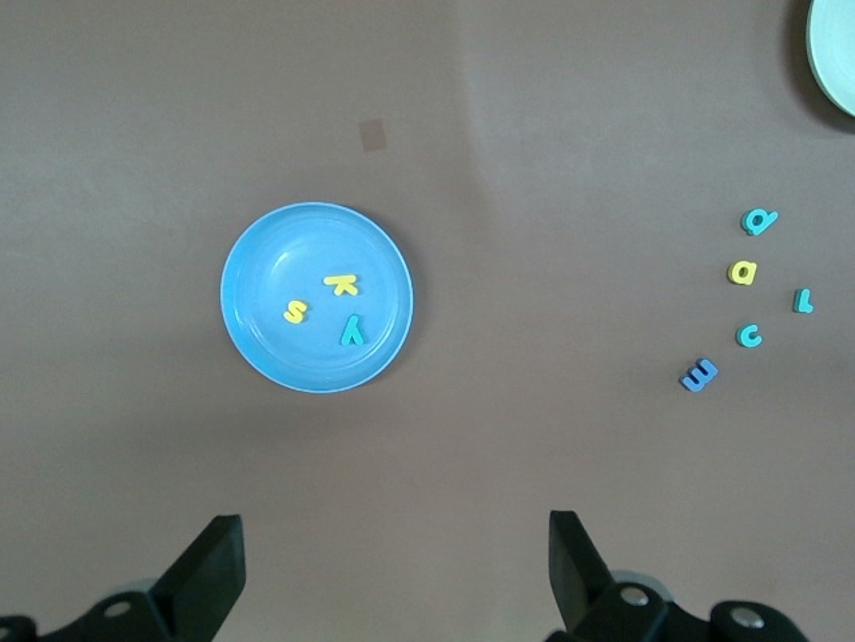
Question: What's the distance from my viewpoint to the blue plate seen at (315, 290)?
Answer: 55.1 cm

Question: What's the minimum gripper opening that fits around the blue plate seen at (315, 290)?
Answer: 19.7 cm

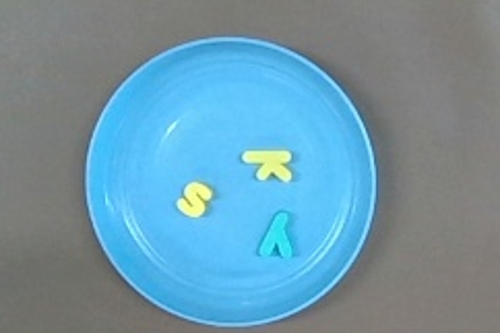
Question: What's the distance from my viewpoint to the blue plate seen at (230, 170)?
Answer: 56.5 cm

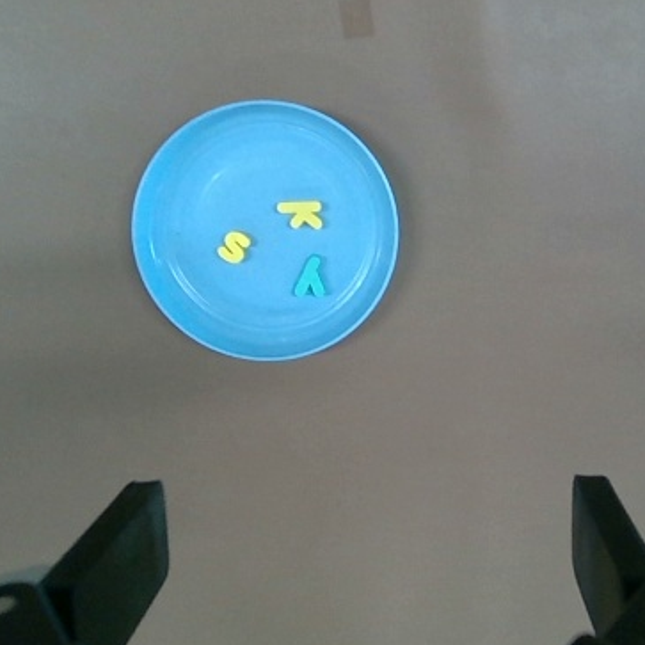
Question: What's the distance from my viewpoint to the blue plate seen at (262, 278)?
Answer: 54.3 cm

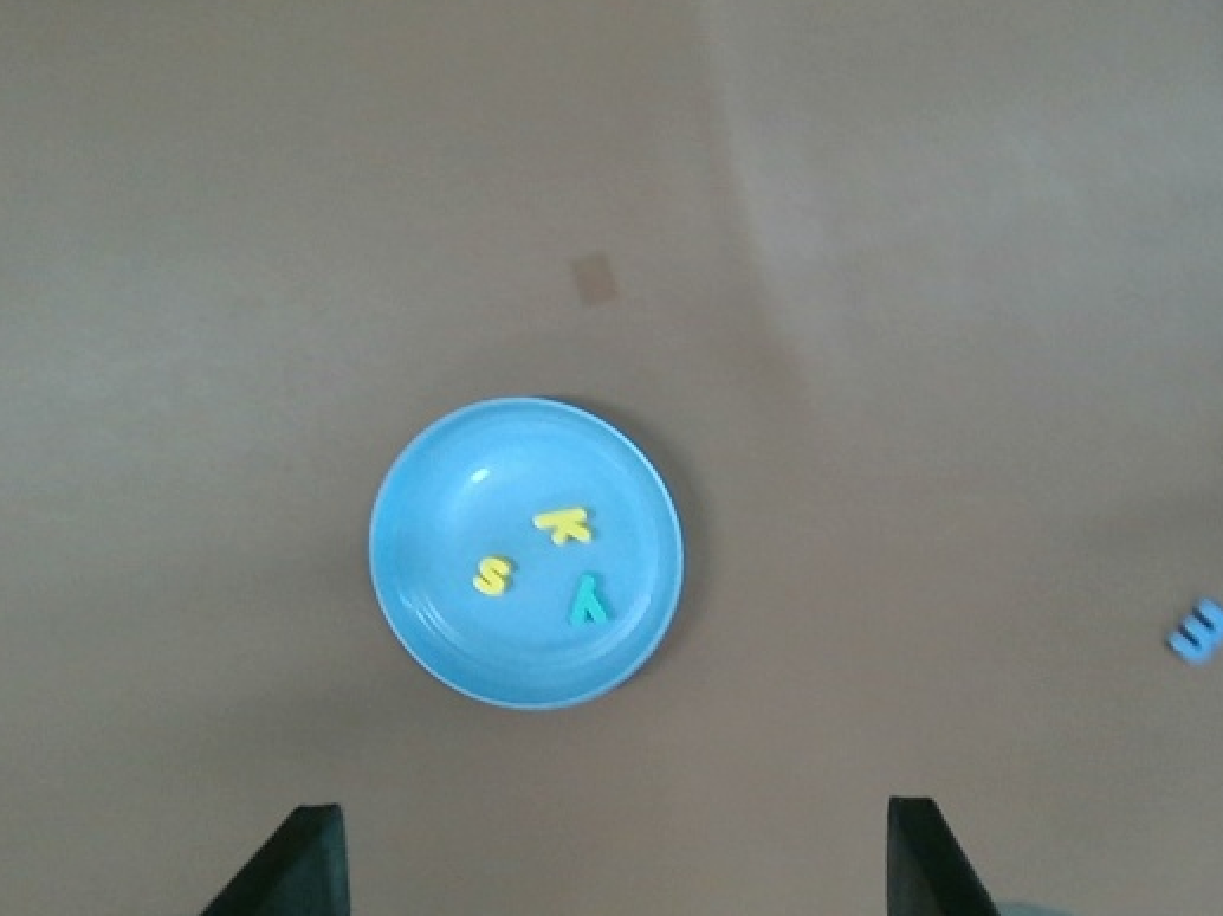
Question: What's the distance from my viewpoint to the blue plate seen at (542, 628)?
Answer: 59.9 cm

